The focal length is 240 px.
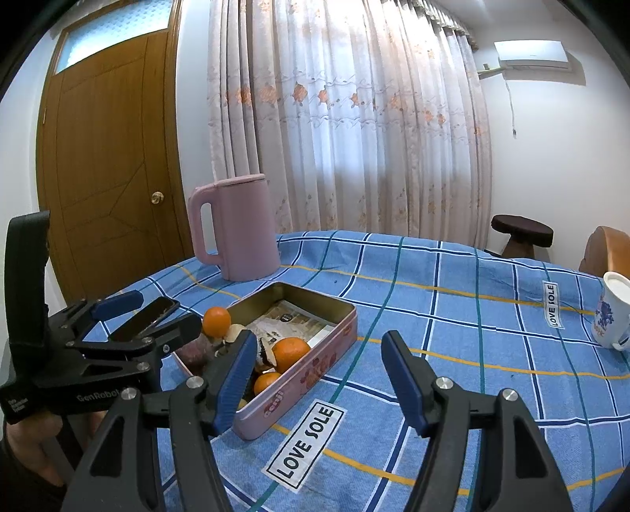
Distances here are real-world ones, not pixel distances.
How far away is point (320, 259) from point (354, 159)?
938mm

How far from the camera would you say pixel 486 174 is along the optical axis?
1779 mm

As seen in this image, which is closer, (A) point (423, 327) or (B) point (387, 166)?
(A) point (423, 327)

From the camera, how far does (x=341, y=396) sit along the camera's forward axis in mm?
223

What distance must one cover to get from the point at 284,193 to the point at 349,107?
24.60 inches

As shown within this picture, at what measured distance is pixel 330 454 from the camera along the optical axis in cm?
16.3

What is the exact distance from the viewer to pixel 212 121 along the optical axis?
0.809 m

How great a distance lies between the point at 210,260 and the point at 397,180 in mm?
1246

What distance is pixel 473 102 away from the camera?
4.871 feet

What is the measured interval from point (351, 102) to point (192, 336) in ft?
4.515

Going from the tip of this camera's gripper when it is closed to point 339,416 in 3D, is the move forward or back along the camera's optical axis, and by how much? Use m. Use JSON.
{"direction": "forward", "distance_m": 0.071}

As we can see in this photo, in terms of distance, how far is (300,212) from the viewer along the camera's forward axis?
1.193 metres

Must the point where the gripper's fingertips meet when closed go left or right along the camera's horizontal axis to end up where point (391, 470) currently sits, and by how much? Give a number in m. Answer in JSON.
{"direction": "right", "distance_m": 0.059}

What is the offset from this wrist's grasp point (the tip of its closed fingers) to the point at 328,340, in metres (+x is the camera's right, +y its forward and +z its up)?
(0.011, 0.121, -0.037)

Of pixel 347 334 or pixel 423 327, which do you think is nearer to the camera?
pixel 347 334

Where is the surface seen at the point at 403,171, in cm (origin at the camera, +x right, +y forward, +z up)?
(52.2, 132.7, 60.7)

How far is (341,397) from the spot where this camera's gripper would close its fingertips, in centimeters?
13.3

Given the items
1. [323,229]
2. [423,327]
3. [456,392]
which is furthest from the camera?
[323,229]

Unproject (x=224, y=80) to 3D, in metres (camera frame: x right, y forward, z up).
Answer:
(-0.416, 0.770, 0.852)

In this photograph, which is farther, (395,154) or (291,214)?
(395,154)

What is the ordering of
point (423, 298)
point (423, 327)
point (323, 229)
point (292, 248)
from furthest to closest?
point (323, 229) → point (292, 248) → point (423, 298) → point (423, 327)

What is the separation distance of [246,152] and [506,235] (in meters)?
2.367

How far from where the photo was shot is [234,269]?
1.612 feet

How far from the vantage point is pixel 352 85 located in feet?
3.407

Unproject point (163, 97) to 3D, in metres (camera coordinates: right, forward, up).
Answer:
(-0.732, 0.748, 0.830)

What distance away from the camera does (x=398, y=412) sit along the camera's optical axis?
19.4 cm

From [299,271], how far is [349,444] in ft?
1.242
